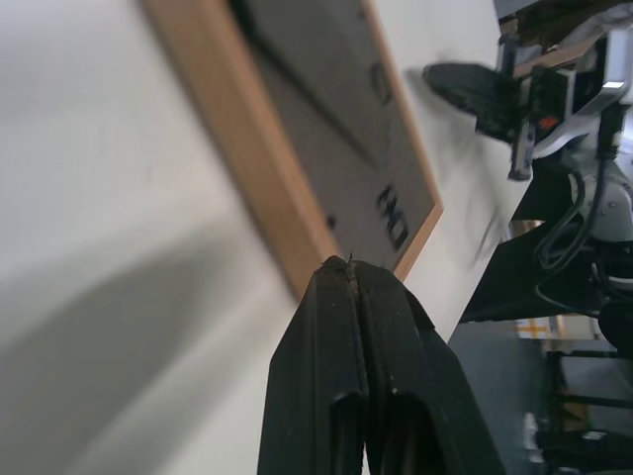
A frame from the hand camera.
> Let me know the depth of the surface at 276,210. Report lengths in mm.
about 150mm
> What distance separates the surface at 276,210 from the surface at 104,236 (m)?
about 0.060m
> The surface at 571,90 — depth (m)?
about 0.275m
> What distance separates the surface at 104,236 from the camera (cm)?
about 11.7cm
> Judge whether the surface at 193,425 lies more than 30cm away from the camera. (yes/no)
no
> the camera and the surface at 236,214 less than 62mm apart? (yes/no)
no
